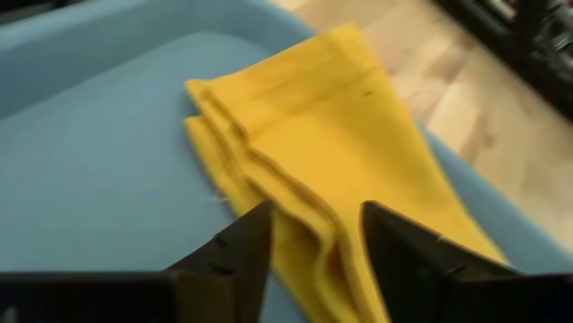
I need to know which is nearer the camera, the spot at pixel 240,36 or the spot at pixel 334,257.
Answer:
spot at pixel 334,257
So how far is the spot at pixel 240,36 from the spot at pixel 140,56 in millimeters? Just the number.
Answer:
66
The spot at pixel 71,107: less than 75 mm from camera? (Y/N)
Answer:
N
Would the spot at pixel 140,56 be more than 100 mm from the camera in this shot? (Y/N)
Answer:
Y
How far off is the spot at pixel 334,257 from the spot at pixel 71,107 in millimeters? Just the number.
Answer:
136
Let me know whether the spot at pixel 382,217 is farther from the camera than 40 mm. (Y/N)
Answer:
Y
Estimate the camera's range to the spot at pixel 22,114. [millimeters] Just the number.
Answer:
115
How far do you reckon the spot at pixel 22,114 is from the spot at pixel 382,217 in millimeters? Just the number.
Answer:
142
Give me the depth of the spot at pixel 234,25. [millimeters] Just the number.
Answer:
182
